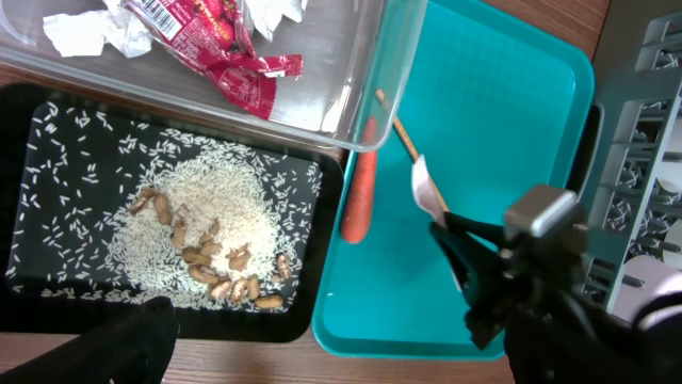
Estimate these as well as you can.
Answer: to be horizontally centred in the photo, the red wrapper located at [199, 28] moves right.
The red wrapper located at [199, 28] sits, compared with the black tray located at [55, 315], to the right in the photo.
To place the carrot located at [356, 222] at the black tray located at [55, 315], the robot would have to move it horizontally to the left in the image.
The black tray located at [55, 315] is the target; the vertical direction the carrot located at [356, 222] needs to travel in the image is down.
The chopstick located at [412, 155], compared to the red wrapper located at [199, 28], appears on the right side in the image.
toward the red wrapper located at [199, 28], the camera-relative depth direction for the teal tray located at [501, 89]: closer
